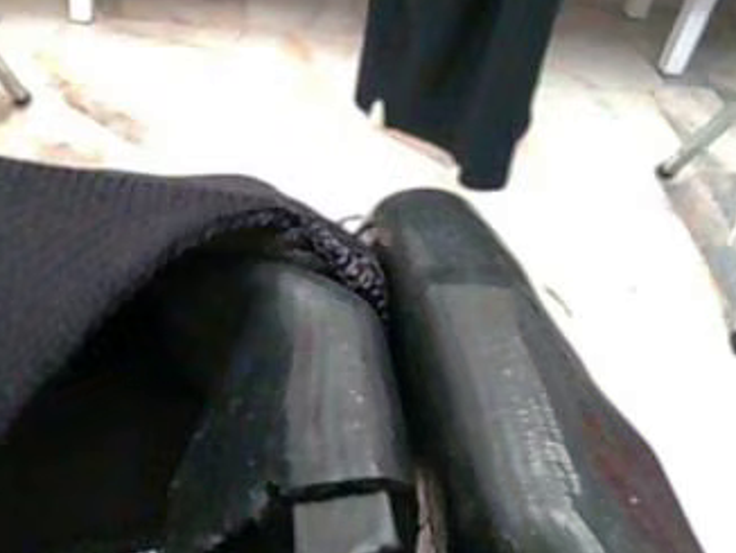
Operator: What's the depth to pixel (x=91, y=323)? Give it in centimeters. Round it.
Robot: Close to 6 cm.
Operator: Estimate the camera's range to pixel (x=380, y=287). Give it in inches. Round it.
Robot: 3 in from the camera.
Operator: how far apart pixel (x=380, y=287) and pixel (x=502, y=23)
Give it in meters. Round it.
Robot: Somewhere around 1.03 m.
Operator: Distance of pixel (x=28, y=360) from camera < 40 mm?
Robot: no
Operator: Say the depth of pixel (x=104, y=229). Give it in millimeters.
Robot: I'd estimate 69 mm.
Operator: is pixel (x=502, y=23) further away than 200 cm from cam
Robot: no
